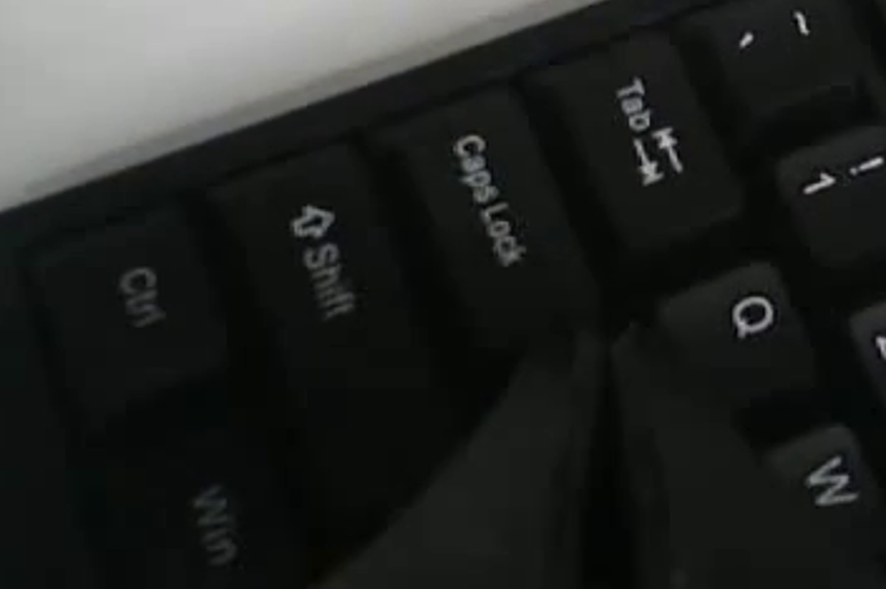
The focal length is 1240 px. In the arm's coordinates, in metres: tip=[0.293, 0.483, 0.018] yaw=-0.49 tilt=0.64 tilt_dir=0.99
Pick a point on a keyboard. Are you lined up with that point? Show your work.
Keyboard: pixel (849, 154)
Going straight down, the gripper lands at: (581, 487)
Offset right in the image: about 0.028 m
Offset up in the image: about 0.037 m
Image right, in the arm's axes = (cos(yaw), sin(yaw)) = (cos(-0.49), sin(-0.49)) = (0.882, -0.471)
Image up, in the arm's axes = (-sin(yaw), cos(yaw)) = (0.471, 0.882)
Move = offset right * image right + offset up * image up = 0.028 * (0.882, -0.471) + 0.037 * (0.471, 0.882) = (0.042, 0.019) m
Goal = tip + move = (0.293, 0.483) + (0.042, 0.019) = (0.335, 0.502) m
Length of the move = sqrt(0.042^2 + 0.019^2) = 0.046 m
Lined up (within 0.02 m)? 0.046 >= 0.02, so no
